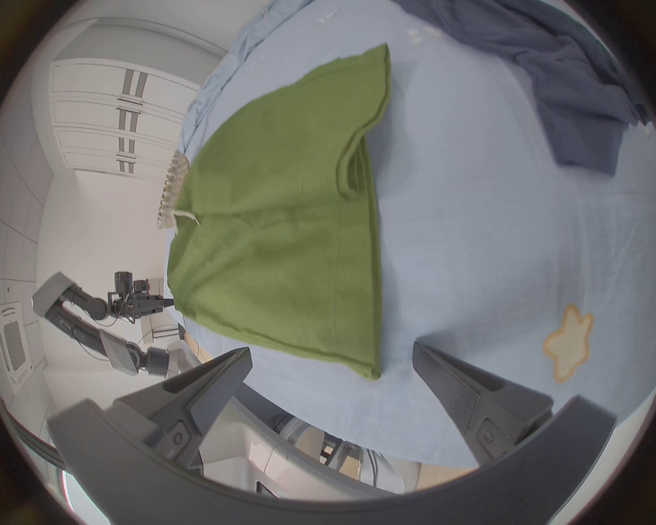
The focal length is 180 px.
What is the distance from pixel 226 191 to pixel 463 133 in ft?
0.606

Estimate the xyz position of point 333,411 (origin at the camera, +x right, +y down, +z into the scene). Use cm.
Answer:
(0.5, 11.7, 11.5)

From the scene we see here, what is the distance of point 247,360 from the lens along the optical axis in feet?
0.283

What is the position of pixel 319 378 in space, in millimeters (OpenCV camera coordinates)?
(-6, 90, 124)

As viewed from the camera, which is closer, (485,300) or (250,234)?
(485,300)

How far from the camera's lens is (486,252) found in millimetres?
67

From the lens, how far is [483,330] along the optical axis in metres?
0.066

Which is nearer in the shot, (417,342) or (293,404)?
(417,342)

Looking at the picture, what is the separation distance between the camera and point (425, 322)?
84 mm

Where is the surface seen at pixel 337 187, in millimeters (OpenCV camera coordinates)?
(6, -40, 90)

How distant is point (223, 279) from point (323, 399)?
15.1 cm

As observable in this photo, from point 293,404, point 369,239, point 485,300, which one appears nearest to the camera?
point 485,300

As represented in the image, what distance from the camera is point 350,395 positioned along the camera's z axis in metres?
0.108

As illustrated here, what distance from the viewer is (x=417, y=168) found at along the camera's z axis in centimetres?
8.7

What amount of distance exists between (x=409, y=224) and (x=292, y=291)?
0.285 feet

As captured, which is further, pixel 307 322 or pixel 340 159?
pixel 307 322

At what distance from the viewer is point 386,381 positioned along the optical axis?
0.094m

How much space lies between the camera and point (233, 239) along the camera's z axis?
172mm

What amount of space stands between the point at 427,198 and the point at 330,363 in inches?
4.90

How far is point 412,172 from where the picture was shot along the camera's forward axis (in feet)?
0.290

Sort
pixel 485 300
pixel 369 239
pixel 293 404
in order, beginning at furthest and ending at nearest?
pixel 293 404 → pixel 369 239 → pixel 485 300

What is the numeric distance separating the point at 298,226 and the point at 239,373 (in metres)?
0.101

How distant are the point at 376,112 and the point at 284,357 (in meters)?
0.198
